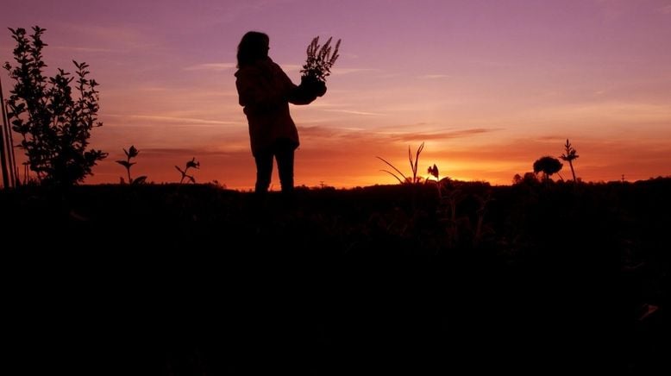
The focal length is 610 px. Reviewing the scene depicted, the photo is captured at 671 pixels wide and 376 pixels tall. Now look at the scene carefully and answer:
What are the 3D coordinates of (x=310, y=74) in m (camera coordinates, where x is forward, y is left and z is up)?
(7.61, 0.32, 1.41)

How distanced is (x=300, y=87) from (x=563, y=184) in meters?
4.56

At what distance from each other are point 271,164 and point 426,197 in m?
2.69

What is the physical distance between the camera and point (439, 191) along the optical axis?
3.51m

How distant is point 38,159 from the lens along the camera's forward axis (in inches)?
403

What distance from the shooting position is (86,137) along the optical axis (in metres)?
10.7

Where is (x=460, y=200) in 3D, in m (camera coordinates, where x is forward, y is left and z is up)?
(3.59, -0.73, -0.07)

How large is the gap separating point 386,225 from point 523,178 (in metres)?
1.60

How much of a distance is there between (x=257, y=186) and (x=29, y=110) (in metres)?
4.88

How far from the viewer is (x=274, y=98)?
831cm

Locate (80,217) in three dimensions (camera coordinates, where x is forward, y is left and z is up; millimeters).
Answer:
(2711, 1132, -132)

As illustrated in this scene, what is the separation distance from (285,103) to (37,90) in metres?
5.08

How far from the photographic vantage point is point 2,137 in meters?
10.0

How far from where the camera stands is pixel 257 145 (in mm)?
8516

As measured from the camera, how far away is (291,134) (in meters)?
8.47

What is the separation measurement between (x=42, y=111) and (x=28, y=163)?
104 centimetres

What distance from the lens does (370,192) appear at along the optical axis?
1108cm

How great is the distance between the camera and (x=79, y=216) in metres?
2.72
